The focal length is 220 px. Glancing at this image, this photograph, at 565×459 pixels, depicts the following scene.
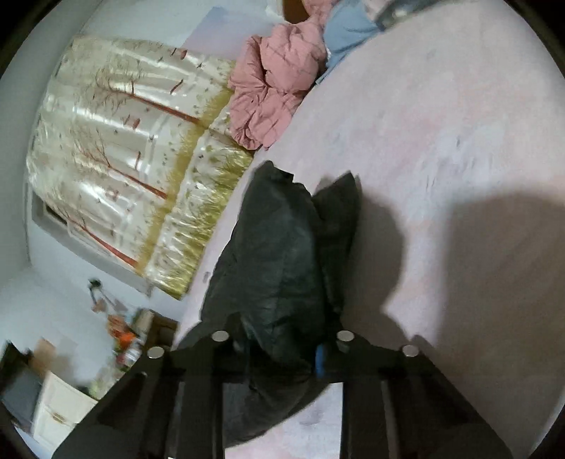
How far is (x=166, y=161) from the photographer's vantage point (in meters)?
1.103

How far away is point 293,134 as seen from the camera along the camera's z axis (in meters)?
0.548

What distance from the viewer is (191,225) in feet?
4.314

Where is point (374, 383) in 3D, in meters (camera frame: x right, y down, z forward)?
(0.030, 0.046, 0.053)

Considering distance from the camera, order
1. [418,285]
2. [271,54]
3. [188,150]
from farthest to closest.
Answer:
[188,150], [271,54], [418,285]

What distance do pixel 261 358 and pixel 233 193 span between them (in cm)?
117.6

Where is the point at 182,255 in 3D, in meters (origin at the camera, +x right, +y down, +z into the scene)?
(-0.654, 0.119, 1.337)

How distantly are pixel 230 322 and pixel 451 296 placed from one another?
101 mm

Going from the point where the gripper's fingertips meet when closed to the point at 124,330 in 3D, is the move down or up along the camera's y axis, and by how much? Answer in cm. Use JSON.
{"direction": "down", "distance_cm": 77.6}

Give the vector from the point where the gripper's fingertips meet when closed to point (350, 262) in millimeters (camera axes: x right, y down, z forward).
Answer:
(48, -19, 21)

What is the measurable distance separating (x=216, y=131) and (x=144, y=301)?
58.52 inches

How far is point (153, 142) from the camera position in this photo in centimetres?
100.8

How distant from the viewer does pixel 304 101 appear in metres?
0.668

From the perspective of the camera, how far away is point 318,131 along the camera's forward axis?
359 millimetres

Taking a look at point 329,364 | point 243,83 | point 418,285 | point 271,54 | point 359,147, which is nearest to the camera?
point 329,364

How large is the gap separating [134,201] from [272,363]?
4.912 ft

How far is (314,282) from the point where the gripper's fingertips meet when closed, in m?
0.042

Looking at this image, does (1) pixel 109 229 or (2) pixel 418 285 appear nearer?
(2) pixel 418 285

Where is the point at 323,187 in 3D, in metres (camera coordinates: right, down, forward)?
(0.049, -0.059, 0.245)

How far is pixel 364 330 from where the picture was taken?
0.112 metres

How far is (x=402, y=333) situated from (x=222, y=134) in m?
1.265

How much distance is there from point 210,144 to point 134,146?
0.515m

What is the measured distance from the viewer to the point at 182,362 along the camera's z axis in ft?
0.207

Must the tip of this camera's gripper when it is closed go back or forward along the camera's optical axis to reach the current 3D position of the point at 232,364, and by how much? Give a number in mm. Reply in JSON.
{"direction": "back", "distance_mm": 60}

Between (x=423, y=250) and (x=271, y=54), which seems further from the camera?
(x=271, y=54)

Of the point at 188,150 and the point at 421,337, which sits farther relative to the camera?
the point at 188,150

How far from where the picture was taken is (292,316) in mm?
91
